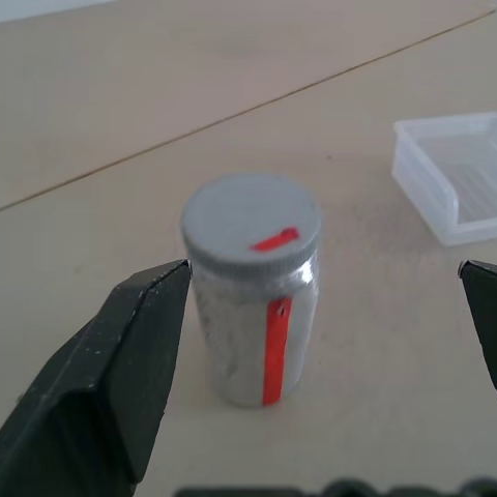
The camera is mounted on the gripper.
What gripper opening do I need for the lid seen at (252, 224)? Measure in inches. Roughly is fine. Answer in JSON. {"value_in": 2}
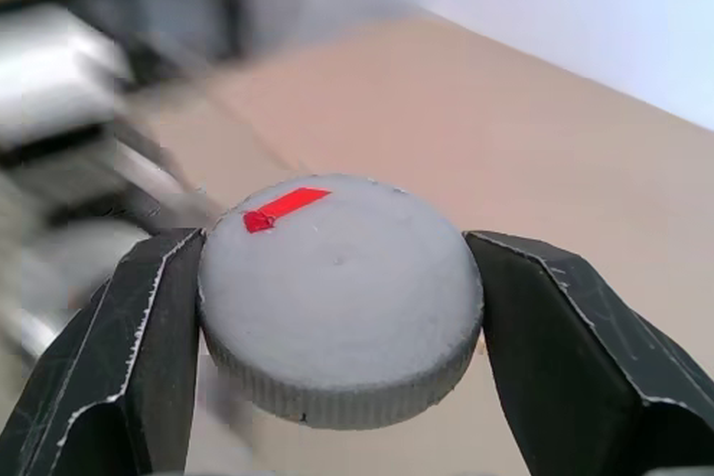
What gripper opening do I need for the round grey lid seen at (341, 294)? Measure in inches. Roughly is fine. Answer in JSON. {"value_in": 2}
